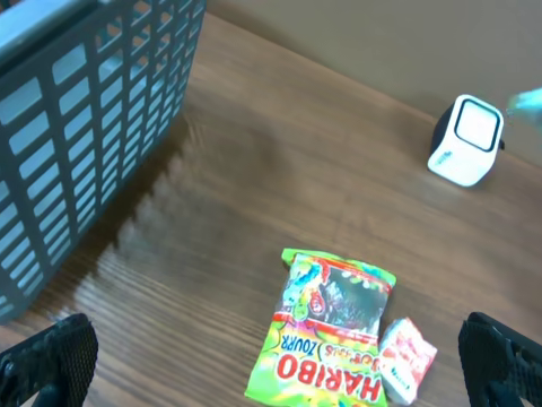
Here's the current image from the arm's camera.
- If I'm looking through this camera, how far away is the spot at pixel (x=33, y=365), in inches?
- 2.9 in
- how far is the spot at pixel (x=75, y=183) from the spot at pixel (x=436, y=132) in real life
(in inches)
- 22.7 in
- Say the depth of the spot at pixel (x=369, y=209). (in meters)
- 0.520 m
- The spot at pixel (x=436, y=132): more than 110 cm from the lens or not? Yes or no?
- no
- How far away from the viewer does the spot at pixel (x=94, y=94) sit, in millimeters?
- 238 mm
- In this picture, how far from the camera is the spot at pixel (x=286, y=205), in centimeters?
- 48.6 cm
